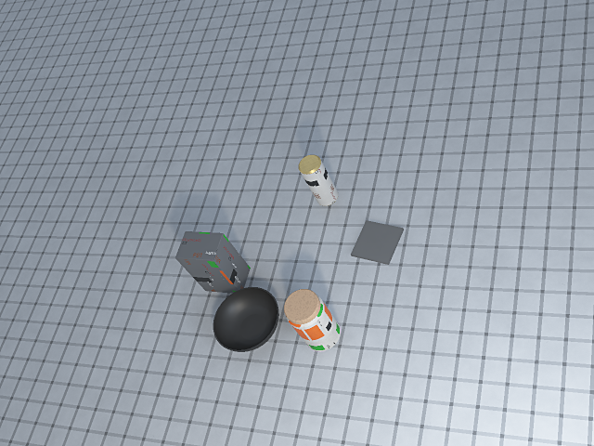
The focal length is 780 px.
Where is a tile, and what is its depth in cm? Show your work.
Pixel: (377, 242)
Edge pixels: (358, 237), (395, 246)
Size in the image = √((395 − 358)² + (246 − 237)²) = 38 px
Real size ≈ 8.7 cm
Distance from the camera = focal length × real size / size in the image = 780 × 8.7 / 38 = 178.6 cm
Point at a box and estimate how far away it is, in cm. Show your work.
Pixel: (213, 261)
Edge pixels: (186, 231), (239, 289)
Size in the image = √((239 − 186)² + (289 − 231)²) = 79 px
Real size ≈ 17.2 cm
Distance from the camera = focal length × real size / size in the image = 780 × 17.2 / 79 = 169.8 cm
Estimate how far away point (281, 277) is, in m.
1.733
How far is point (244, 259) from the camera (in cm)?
179.6
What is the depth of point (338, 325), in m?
1.595
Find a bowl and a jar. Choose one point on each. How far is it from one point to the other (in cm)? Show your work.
Bowl: pixel (246, 320), depth ≈ 169.9 cm
Jar: pixel (312, 320), depth ≈ 149.6 cm
Gap across the image ≈ 14.2 cm
Depth gap = 169.9 − 149.6 = 20.3 cm
Distance = √(gap across the image² + depth gap²) = √(14.2² + 20.3²) = 24.8 cm
